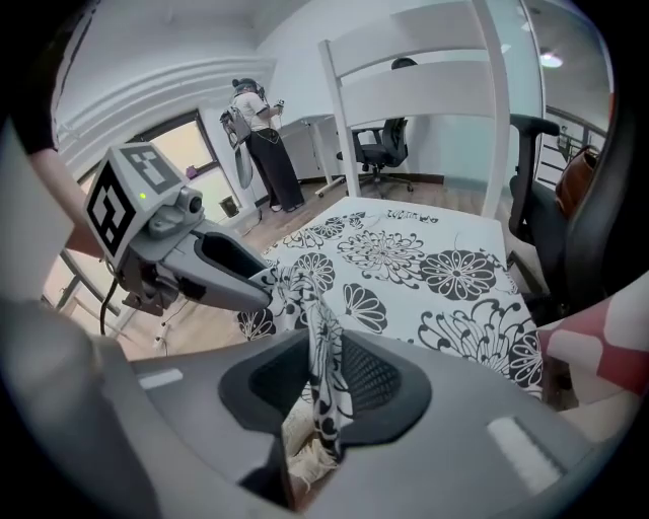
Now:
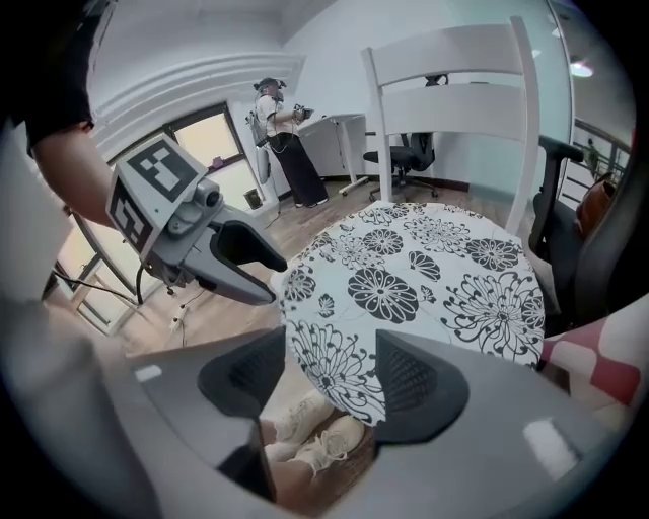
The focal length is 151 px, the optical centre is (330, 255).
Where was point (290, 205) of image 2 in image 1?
[267, 210]
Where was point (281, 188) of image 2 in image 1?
[257, 193]
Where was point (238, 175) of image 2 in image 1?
[213, 183]
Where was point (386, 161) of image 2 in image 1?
[350, 155]
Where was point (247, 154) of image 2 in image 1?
[221, 161]
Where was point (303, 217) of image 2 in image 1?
[281, 221]
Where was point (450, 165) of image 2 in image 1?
[424, 159]
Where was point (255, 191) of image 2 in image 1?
[230, 198]
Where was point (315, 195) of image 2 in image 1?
[293, 198]
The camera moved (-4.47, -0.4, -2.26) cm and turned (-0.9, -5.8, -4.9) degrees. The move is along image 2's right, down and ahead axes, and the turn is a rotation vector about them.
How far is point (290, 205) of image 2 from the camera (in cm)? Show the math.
Same point in image 1: (267, 210)
Lens distortion: small
Corrected for the turn = (267, 210) rotated by (0.9, 5.8, 4.9) degrees = (288, 205)
Shift in x = 288 - 290 = -2 px, too small to triangulate
Depth: about 208.6 cm
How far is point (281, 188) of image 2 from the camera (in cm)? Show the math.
Same point in image 1: (257, 193)
Lens distortion: too large to triangulate
Depth: about 235.7 cm
